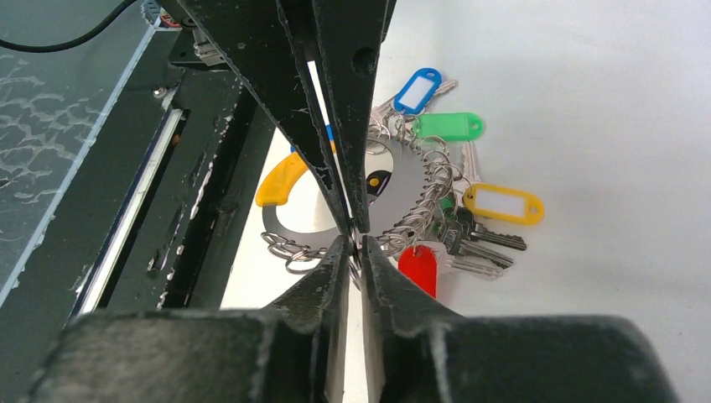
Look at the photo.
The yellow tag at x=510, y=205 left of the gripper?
No.

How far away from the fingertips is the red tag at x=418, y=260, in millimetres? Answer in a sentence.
The gap between the jaw tips and the red tag at x=418, y=260 is about 64 millimeters.

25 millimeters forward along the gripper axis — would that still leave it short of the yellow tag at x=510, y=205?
Yes.

